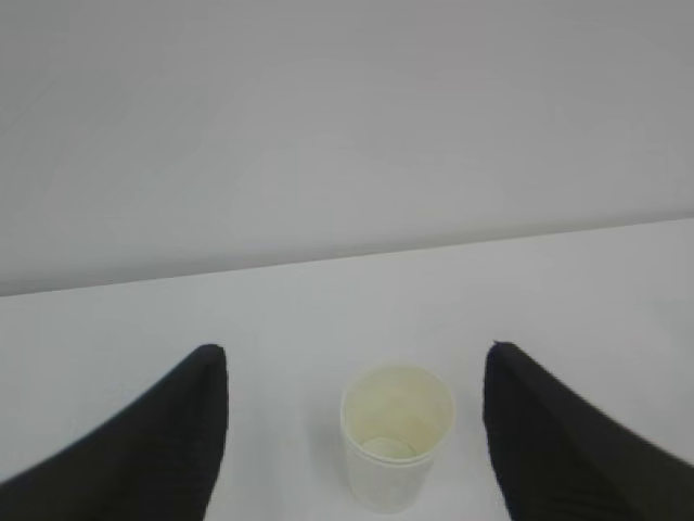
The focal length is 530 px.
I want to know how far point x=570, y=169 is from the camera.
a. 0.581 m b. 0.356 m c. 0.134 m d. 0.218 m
a. 0.581 m

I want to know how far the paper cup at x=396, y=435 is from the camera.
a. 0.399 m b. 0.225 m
a. 0.399 m

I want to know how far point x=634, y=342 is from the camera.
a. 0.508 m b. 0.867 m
a. 0.508 m

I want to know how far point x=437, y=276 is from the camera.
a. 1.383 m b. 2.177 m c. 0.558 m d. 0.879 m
c. 0.558 m

